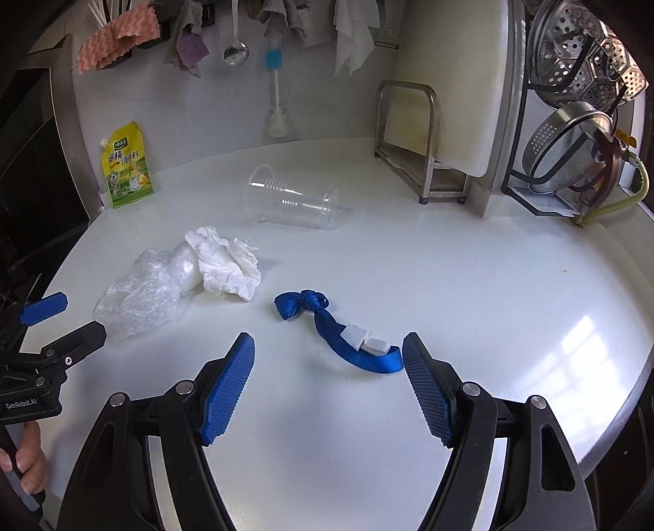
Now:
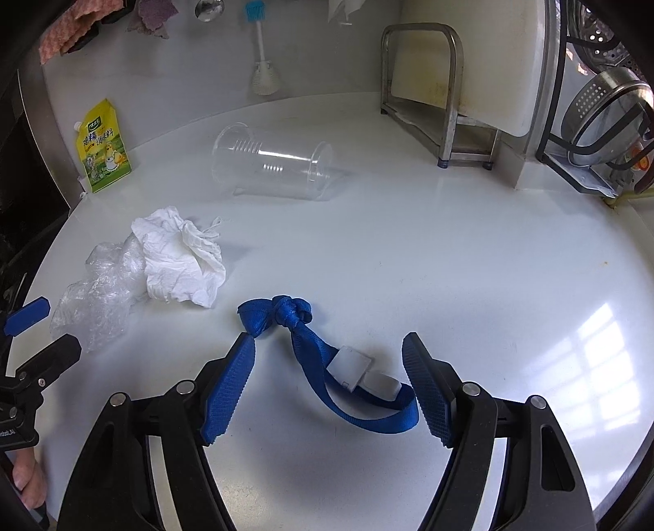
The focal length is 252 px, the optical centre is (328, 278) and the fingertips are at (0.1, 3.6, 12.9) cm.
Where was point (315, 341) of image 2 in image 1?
[332, 317]
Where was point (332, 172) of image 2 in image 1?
[337, 208]
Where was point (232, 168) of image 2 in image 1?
[256, 200]
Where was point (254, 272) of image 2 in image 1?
[282, 278]
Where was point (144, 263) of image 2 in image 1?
[196, 265]
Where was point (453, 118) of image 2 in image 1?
[431, 164]
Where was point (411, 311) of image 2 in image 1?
[407, 316]
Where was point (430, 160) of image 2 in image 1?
[413, 198]
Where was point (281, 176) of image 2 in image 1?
[297, 209]
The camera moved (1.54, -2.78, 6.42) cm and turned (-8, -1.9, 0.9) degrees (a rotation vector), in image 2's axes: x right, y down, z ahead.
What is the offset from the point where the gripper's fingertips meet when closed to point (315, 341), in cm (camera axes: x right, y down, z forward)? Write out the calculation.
In image 1: (332, 317)
Lens distortion: small
Corrected for the turn = (332, 317) rotated by (8, 1.9, -0.9) degrees = (341, 281)
Disparity in y = 281 - 341 = -60 px
Pixels from centre = 281 - 278 = 3 px
Depth = (focal length * move down - pixels from centre * move ahead) / disparity = (252 * (-2.78) - 3 * 6.42) / (-60) = (-700.56 - 19.26) / (-60) = -719.82 / (-60) = 12.0 cm
Right of the camera = (x - centre x) * depth / focal length = (315 - 328) * 12.0 / 252 = -0.6 cm
Down from the camera = (y - centre y) * depth / focal length = (341 - 278) * 12.0 / 252 = 3.0 cm
From the fingertips = (right, down, depth) - fingertips = (-0.6, 3.0, 12.0) - (0.1, 3.6, 12.9) = (-0.7, -0.6, -0.9) cm
If I closed now, would that point be between the fingertips? yes
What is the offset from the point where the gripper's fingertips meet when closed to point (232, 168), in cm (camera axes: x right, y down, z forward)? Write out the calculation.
In image 1: (256, 200)
Lens distortion: too large to triangulate
Estimated depth ≈ 19.2 cm
Right of the camera ≈ -8.3 cm
Down from the camera ≈ -9.5 cm
From the fingertips = (right, down, depth) - fingertips = (-8.3, -9.5, 19.2) - (0.1, 3.6, 12.9) = (-8.4, -13.1, 6.3) cm
If I closed now, would that point be between the fingertips? no
